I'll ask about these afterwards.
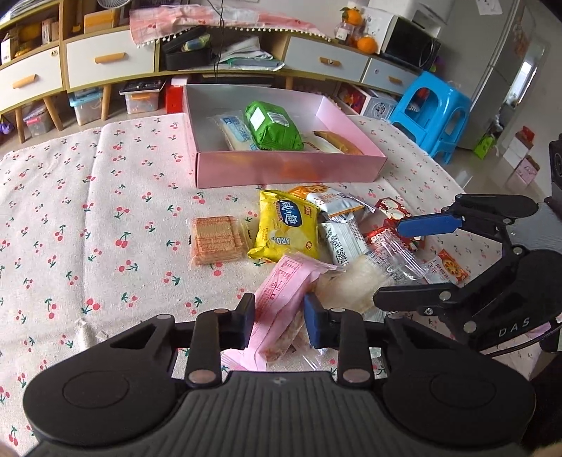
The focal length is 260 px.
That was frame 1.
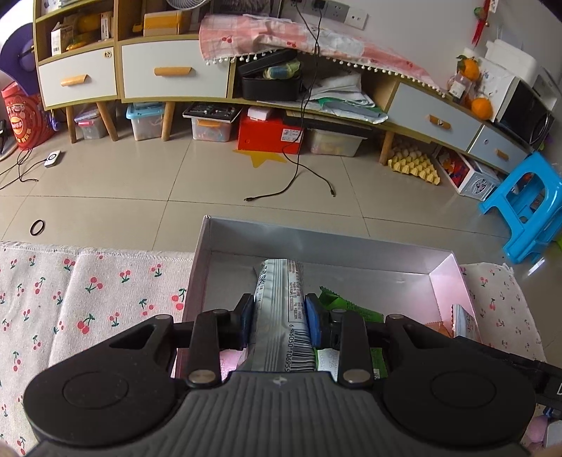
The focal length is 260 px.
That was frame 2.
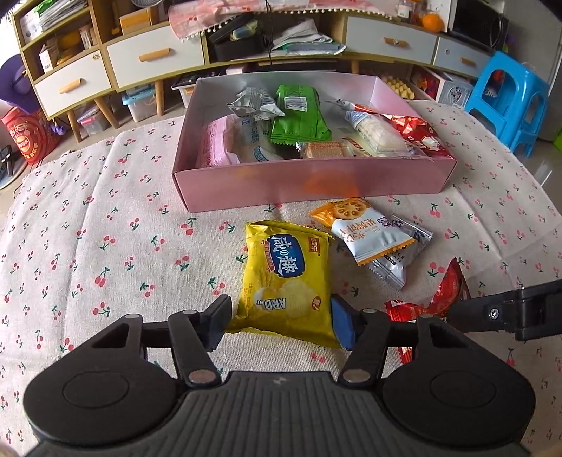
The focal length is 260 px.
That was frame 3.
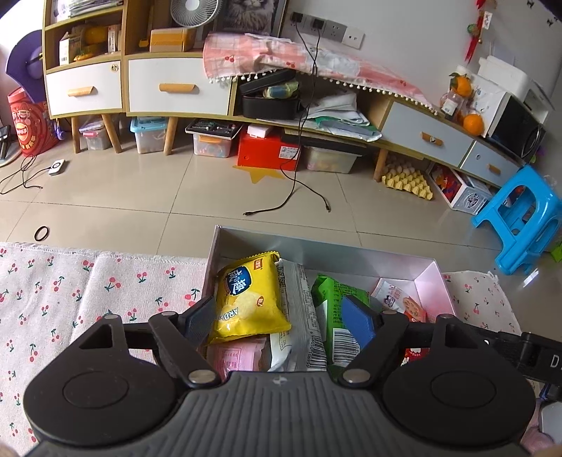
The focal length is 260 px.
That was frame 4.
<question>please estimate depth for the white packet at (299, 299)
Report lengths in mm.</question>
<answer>The camera is 195 millimetres from the white packet at (299, 299).</answer>
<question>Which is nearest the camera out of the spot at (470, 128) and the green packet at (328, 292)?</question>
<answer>The closer one is the green packet at (328, 292).</answer>
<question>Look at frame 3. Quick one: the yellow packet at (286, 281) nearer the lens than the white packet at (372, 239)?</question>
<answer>Yep</answer>
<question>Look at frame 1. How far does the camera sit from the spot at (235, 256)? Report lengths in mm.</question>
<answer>206 millimetres, roughly.</answer>
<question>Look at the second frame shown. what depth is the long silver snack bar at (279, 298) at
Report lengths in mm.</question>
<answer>About 139 millimetres.</answer>
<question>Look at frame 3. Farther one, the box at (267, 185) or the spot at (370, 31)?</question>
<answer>The spot at (370, 31) is the farther one.</answer>
